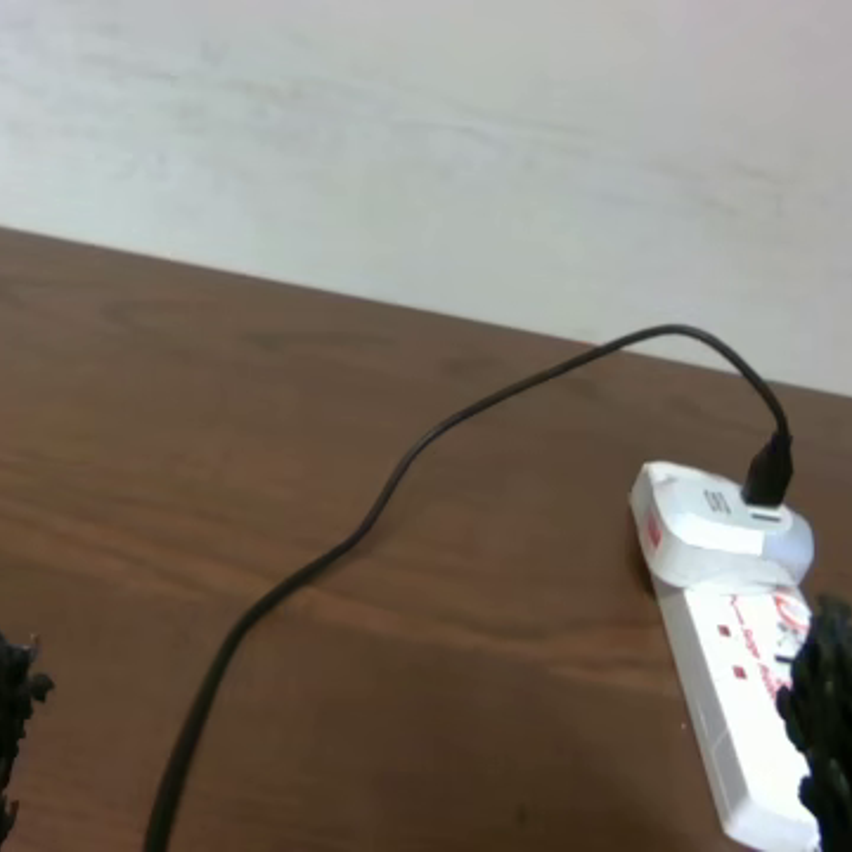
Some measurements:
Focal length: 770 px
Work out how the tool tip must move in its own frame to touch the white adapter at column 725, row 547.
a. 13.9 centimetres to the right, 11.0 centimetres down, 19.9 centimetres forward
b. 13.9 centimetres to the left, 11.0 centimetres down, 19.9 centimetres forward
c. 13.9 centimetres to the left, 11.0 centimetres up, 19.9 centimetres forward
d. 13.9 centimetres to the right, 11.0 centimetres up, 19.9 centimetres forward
a
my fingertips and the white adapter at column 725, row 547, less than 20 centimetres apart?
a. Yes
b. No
b
